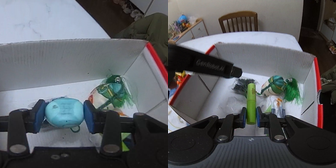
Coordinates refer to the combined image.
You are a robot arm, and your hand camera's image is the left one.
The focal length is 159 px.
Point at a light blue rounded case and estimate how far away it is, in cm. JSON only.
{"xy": [63, 112], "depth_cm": 13.9}
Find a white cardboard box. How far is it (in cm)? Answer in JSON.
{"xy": [35, 59], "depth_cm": 22.0}
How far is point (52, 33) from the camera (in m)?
0.371
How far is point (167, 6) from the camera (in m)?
1.428
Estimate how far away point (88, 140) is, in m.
0.237
